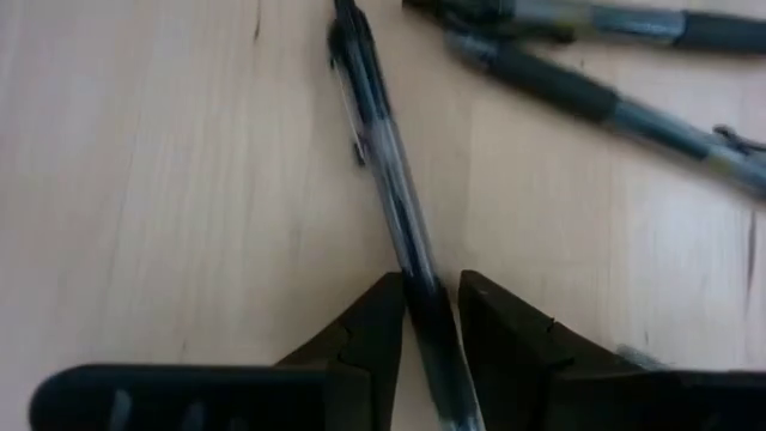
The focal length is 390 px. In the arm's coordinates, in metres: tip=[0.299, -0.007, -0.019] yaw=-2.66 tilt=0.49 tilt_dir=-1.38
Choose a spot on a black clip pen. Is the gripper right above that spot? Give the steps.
Black clip pen: pixel (378, 145)
Going straight down, the gripper lands at: (422, 286)
Gap right in the image ~ -0.014 m
Gap up in the image ~ 0.036 m
Image right, in the arm's axes = (cos(yaw), sin(yaw)) = (cos(-2.66), sin(-2.66)) = (-0.886, -0.463)
Image up, in the arm's axes = (-sin(yaw), cos(yaw)) = (0.463, -0.886)
Move = gap right * image right + gap up * image up = -0.014 * (-0.886, -0.463) + 0.036 * (0.463, -0.886) = (0.029, -0.025) m
Target = tip + move = (0.299, -0.007) + (0.029, -0.025) = (0.328, -0.032) m
Distance to move = sqrt(0.029**2 + (-0.025)**2) = 0.038 m
Lined up (within 0.02 m)? 0.038 >= 0.02, so no
